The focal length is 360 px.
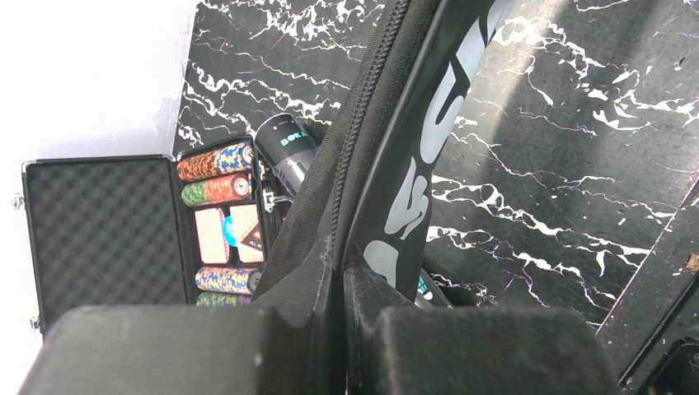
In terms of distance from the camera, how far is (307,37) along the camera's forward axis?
0.48 meters

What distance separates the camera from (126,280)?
58.2 centimetres

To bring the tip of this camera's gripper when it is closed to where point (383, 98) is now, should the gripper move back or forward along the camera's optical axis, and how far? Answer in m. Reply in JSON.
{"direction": "back", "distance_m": 0.039}

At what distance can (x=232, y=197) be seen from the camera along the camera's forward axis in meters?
0.54

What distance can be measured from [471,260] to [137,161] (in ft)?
1.80

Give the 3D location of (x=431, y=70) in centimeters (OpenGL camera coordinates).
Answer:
(3.1, 4.6, -12.5)

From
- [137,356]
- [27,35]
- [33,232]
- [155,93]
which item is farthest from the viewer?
[155,93]

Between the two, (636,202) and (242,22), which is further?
(242,22)

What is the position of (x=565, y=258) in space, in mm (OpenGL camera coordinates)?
(205, -53, -326)

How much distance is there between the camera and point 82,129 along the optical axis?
0.57m

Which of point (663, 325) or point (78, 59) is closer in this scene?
point (663, 325)

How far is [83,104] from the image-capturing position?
556mm

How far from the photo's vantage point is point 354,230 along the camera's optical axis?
0.381 feet

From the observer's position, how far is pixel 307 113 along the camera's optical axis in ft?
1.60

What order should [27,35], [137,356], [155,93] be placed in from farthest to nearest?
1. [155,93]
2. [27,35]
3. [137,356]

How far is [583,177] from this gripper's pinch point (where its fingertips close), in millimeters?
273

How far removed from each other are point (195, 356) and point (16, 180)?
2.269 feet

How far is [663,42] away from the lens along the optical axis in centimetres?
27.5

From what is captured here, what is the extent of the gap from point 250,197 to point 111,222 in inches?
9.78

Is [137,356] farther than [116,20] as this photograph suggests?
No

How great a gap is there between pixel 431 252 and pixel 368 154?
311mm

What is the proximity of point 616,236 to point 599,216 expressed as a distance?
0.82 inches

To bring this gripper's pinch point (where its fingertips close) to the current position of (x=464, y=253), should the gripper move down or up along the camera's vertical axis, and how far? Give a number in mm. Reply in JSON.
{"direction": "down", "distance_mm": 39}

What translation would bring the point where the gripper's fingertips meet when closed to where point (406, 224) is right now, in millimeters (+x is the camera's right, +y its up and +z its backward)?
(32, 7, -16)

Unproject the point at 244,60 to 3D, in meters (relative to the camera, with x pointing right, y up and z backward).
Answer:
(-0.152, 0.219, -0.552)

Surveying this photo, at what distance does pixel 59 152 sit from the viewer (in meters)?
0.56
